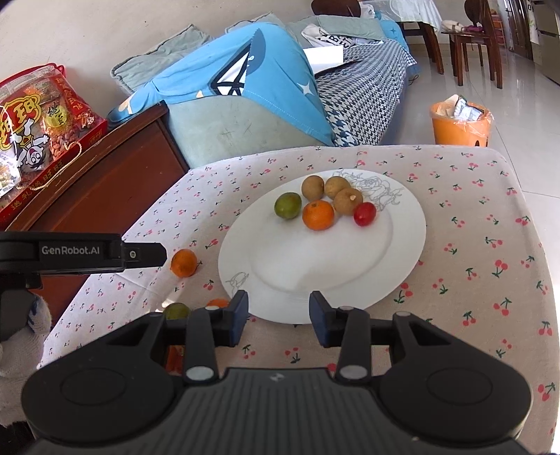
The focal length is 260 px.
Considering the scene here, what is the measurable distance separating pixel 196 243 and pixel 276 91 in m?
0.247

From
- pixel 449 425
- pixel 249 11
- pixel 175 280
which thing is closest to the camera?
pixel 449 425

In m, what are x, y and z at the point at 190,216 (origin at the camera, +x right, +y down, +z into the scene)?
(-0.137, -0.018, 0.386)

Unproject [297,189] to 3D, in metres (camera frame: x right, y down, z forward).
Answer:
(0.021, -0.046, 0.317)

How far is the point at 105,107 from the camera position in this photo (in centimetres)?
66.5

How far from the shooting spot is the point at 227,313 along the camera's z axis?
0.317ft

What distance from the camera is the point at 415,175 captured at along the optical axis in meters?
0.276

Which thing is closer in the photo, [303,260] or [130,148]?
[303,260]

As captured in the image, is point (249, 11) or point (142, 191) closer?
point (142, 191)

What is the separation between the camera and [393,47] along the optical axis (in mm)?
1172

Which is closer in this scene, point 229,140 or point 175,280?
point 175,280

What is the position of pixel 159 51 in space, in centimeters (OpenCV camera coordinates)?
(-43.0, -64.2, 71.4)

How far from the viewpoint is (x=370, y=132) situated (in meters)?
0.629

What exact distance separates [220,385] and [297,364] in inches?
5.17

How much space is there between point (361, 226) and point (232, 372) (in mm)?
209

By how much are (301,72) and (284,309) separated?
327 mm

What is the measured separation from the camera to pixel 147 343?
0.063 meters

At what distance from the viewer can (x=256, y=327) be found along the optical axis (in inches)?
7.89

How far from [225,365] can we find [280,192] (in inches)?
8.31

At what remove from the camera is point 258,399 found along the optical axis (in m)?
0.047

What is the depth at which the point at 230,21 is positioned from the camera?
1.015 metres

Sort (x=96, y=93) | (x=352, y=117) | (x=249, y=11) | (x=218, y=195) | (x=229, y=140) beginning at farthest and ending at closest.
(x=249, y=11), (x=96, y=93), (x=352, y=117), (x=229, y=140), (x=218, y=195)

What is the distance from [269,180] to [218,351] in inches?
10.23
